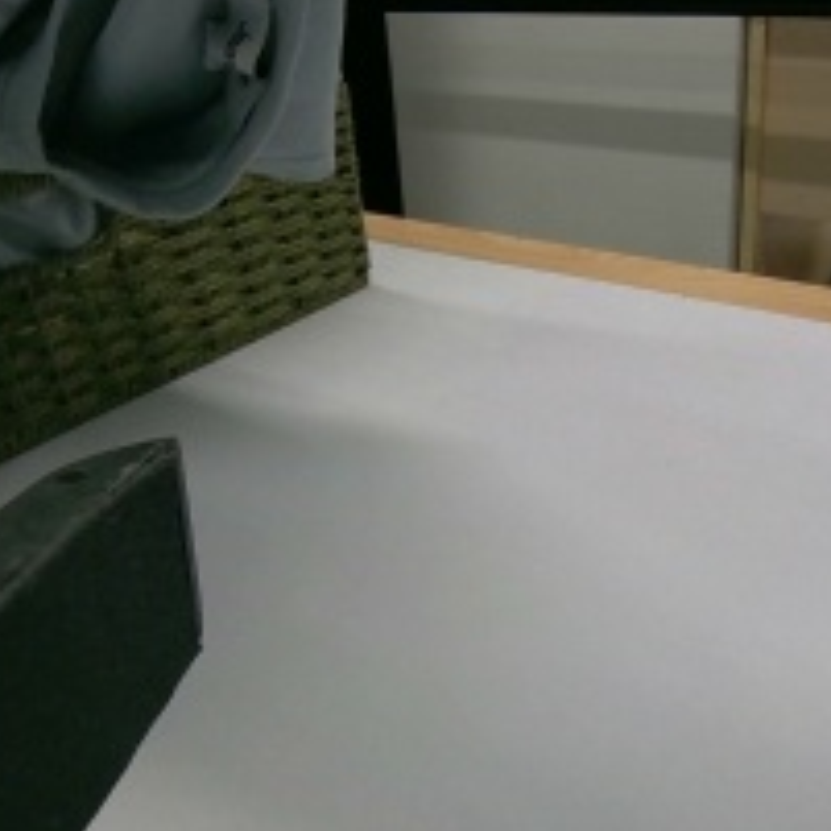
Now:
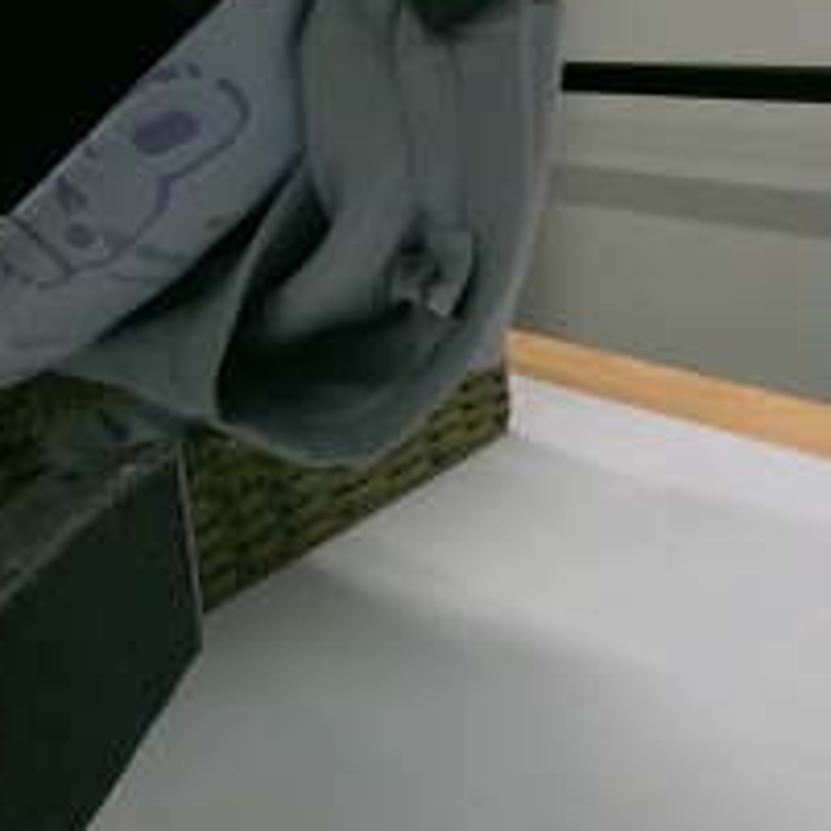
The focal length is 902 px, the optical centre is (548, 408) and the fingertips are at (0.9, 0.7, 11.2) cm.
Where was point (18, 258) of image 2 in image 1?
out of view
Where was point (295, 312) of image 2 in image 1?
[112, 62]
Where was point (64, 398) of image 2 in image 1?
out of view
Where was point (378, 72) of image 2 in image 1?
out of view
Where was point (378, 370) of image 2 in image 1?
[201, 144]
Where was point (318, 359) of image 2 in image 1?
[143, 134]
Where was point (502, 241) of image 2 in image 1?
out of view
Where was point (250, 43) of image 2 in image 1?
out of view
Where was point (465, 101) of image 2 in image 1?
out of view
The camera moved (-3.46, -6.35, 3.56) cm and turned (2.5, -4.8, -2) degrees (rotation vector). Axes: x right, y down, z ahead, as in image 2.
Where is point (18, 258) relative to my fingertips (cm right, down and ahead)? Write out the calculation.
Match in image 1: out of view, so can't triangulate
Estimated depth ~ 19.9 cm
Right of the camera = (x - centre x) * depth / focal length = (18 - 548) * 19.9 / 902 = -11.7 cm
Down from the camera = (y - centre y) * depth / focal length = (258 - 408) * 19.9 / 902 = -3.3 cm
Offset = (right, down, depth) - fingertips = (-11.7, -3.3, 19.9) - (0.9, 0.7, 11.2) = (-12.6, -4.0, 8.7) cm
Would the fingertips close on that exact spot? no
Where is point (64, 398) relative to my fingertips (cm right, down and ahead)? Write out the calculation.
Match in image 1: out of view, so can't triangulate
Estimated depth ~ 30.1 cm
Right of the camera ~ -16.3 cm
Down from the camera ~ -0.3 cm
Offset = (right, down, depth) - fingertips = (-16.3, -0.3, 30.1) - (0.9, 0.7, 11.2) = (-17.2, -1.0, 18.9) cm
Would the fingertips close on that exact spot? no
